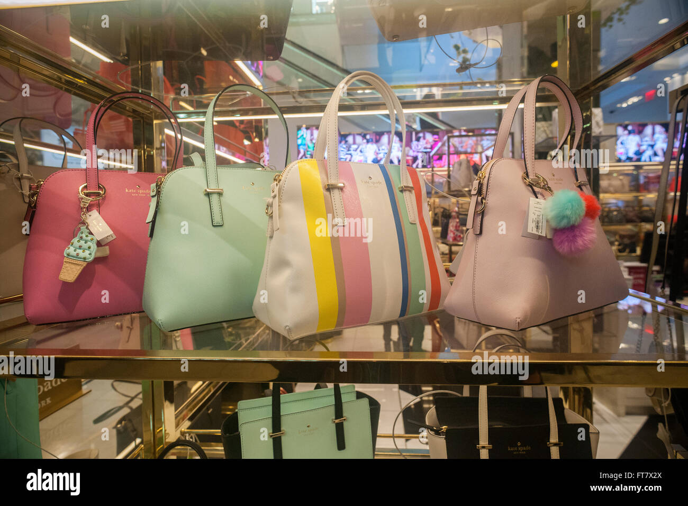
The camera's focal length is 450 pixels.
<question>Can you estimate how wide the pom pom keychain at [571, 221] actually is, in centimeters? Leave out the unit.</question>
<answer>9.0</answer>
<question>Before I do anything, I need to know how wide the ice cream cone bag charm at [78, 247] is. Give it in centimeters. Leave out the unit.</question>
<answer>4.2</answer>
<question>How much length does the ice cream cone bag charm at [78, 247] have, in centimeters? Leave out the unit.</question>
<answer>12.8</answer>
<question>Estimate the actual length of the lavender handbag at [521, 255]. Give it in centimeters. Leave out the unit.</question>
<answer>36.0</answer>
